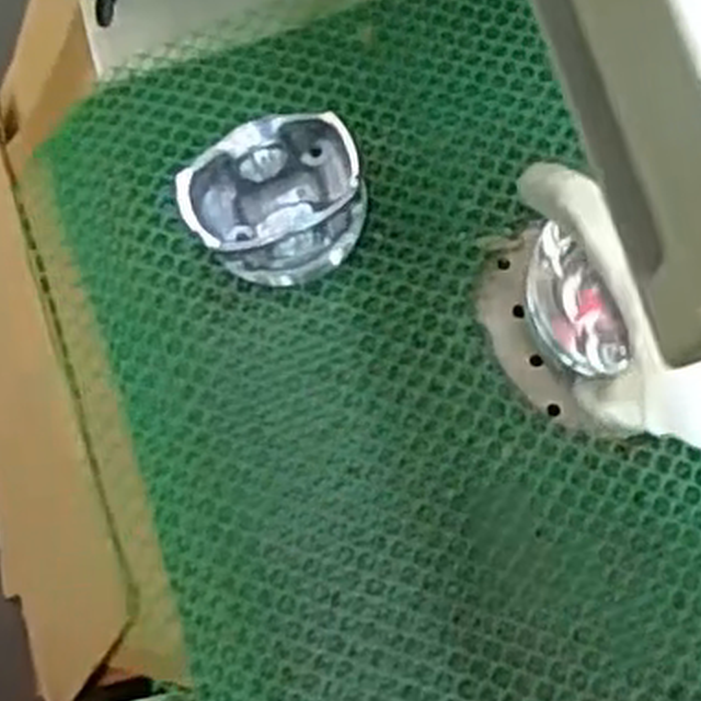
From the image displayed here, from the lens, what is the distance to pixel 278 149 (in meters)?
0.535

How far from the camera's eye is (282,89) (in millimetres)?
589

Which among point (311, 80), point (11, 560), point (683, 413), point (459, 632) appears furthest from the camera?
point (11, 560)

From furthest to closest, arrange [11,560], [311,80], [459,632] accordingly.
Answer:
[11,560]
[311,80]
[459,632]

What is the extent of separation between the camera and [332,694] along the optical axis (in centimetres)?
52.7

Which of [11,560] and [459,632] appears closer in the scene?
[459,632]

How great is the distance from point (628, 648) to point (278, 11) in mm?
368

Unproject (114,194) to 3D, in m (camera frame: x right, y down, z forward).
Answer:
(-0.120, -0.080, 0.586)

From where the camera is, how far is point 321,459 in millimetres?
546

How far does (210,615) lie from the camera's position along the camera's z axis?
54.4cm

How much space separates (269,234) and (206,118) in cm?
10.2

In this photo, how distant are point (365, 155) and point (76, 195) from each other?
0.151 m

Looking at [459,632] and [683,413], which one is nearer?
[683,413]

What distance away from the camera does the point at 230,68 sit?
1.961 ft

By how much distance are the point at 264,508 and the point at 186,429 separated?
2.12 inches

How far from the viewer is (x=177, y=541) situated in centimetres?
55.1

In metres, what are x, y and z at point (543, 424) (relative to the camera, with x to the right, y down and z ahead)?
(0.090, 0.034, 0.531)

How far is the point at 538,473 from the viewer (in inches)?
20.88

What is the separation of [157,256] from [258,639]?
188mm

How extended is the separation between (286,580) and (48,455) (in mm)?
798

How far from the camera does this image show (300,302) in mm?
560

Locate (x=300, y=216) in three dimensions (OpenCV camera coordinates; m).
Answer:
(-0.022, -0.062, 0.521)
